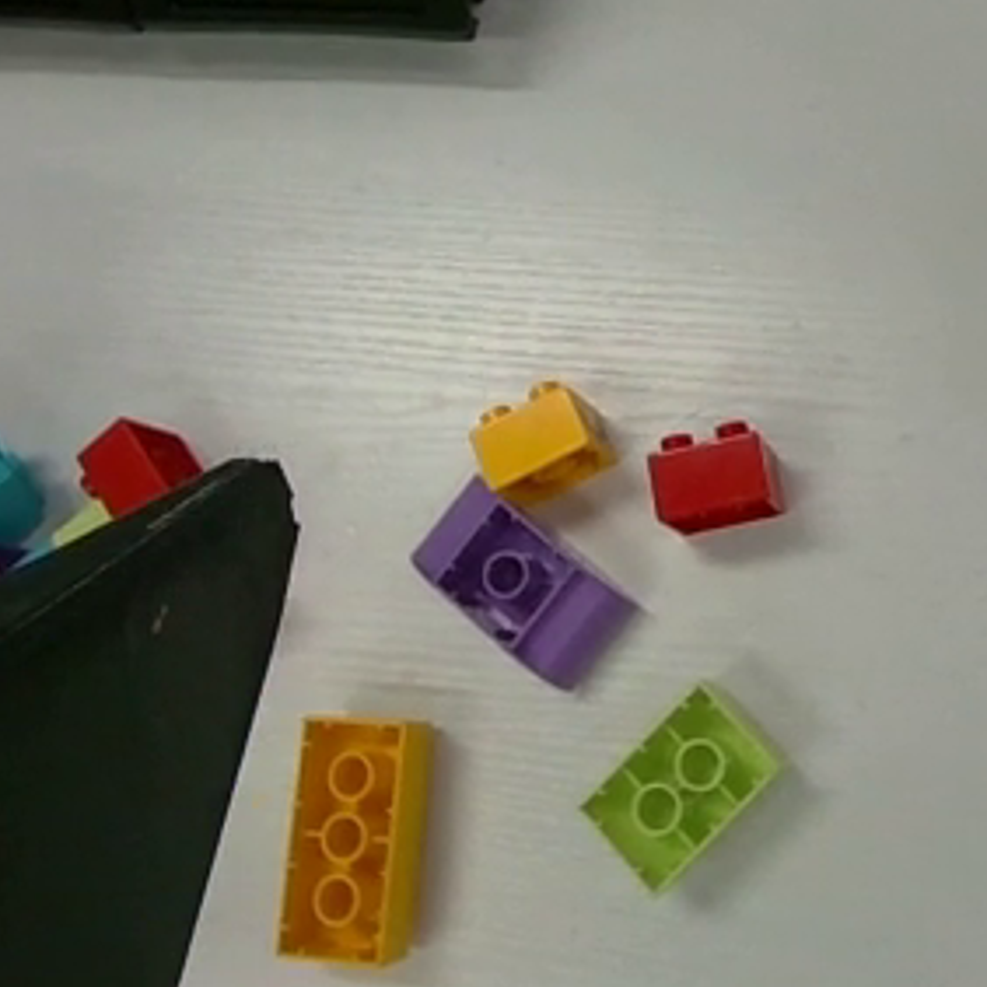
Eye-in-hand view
> If the purple brick at (547,610) is nudged a bit to the right in the camera view, does the horizontal gap between it and the lime green brick at (701,768) shrink?
yes
> Suppose the lime green brick at (701,768) stays put and the purple brick at (547,610) is blown away from it. Would the purple brick at (547,610) drift to the right in the photo?
no
